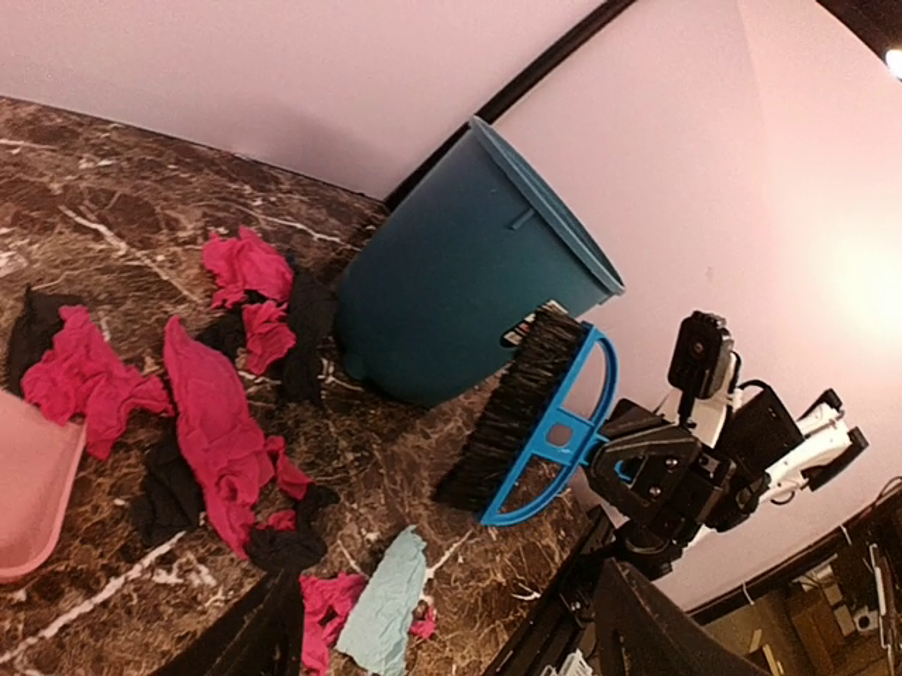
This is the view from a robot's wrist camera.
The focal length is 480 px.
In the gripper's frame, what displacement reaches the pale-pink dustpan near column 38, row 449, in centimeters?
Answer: left 24.9 cm / down 6.4 cm / forward 11.0 cm
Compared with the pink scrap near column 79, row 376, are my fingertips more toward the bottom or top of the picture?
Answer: bottom
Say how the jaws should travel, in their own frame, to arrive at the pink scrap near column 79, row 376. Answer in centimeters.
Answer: left 24.0 cm / down 4.0 cm / forward 16.1 cm
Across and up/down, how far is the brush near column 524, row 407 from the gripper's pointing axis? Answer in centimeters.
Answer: right 3.5 cm / down 2.6 cm
